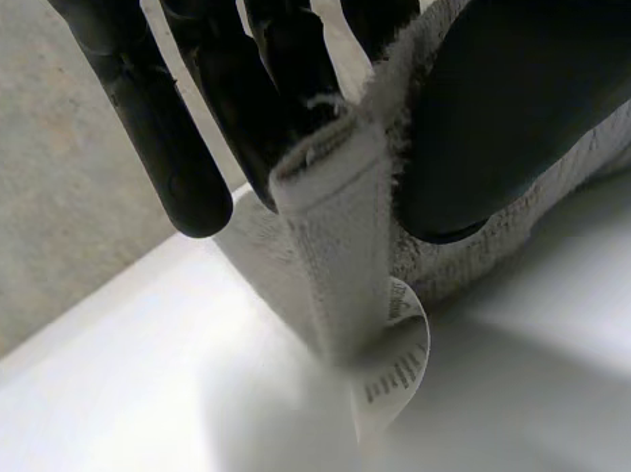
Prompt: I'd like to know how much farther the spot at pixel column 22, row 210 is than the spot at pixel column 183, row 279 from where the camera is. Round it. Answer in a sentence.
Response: The difference in camera distance, the spot at pixel column 22, row 210 minus the spot at pixel column 183, row 279, is 8 cm.

